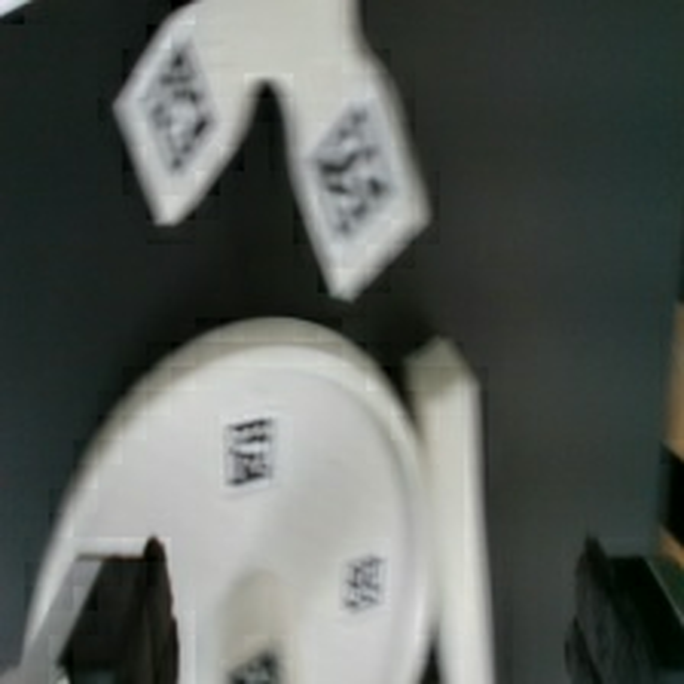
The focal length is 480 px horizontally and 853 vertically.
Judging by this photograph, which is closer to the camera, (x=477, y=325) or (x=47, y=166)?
(x=47, y=166)

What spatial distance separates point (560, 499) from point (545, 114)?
155 millimetres

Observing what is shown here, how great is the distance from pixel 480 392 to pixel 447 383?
0.184ft

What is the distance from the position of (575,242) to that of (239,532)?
0.21 metres

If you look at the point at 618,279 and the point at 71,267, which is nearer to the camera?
the point at 71,267

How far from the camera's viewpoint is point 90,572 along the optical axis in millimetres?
77

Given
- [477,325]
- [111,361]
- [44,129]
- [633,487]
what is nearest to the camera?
[44,129]

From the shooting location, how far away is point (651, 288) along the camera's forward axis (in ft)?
1.01

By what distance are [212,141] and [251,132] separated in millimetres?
37

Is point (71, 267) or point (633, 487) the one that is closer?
point (71, 267)

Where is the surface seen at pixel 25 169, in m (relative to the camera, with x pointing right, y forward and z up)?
(-0.124, 0.187, 0.036)

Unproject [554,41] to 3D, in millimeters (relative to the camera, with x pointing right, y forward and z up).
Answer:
(104, 244, 84)

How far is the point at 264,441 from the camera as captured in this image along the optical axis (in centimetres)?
24.1

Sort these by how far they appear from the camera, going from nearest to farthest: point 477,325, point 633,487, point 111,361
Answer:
point 111,361 → point 477,325 → point 633,487

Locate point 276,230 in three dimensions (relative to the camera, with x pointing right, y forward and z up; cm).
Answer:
(-3.3, 22.4, 2.8)

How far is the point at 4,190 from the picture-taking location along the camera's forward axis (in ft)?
0.61

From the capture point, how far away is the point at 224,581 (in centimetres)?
25.4

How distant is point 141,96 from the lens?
17.7 centimetres

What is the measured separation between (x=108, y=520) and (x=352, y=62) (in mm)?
164

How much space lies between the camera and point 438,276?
0.26 metres

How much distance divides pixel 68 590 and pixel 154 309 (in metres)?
0.15

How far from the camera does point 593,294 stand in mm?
295

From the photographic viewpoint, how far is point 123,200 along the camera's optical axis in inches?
7.90
